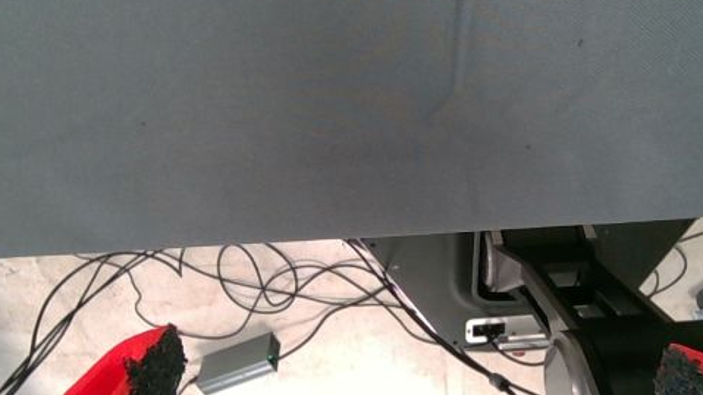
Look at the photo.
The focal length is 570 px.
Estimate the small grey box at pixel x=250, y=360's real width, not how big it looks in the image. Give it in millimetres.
roughly 92 millimetres
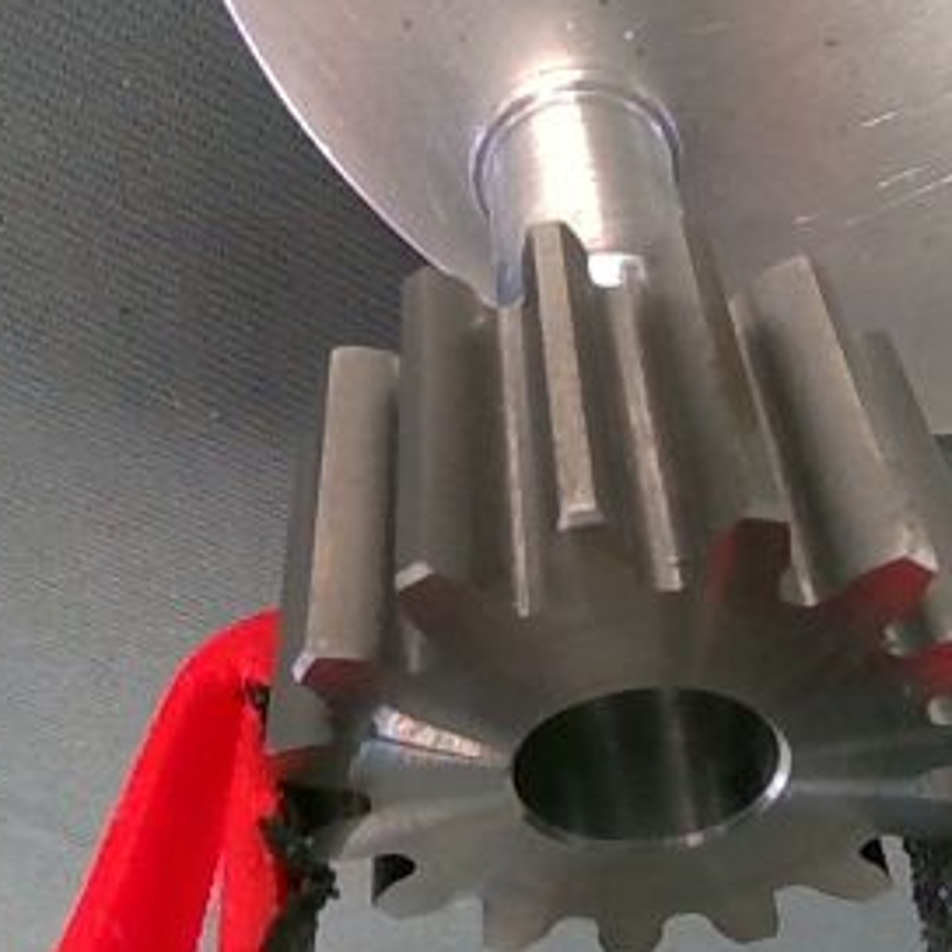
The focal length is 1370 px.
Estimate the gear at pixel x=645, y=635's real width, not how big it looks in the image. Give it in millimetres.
roughly 39 millimetres
